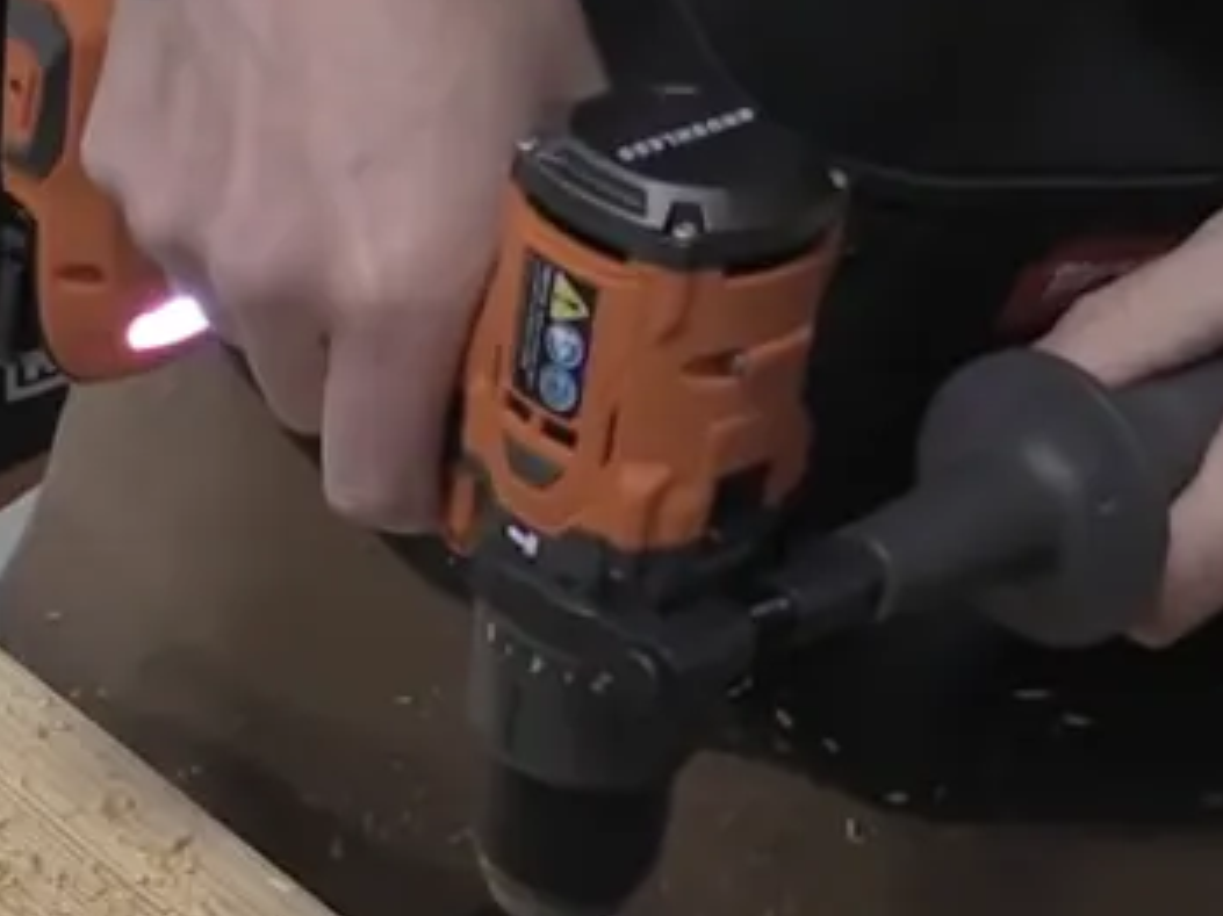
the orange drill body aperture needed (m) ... 0.074
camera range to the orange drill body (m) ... 1.066
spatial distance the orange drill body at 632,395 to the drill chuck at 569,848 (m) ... 0.118
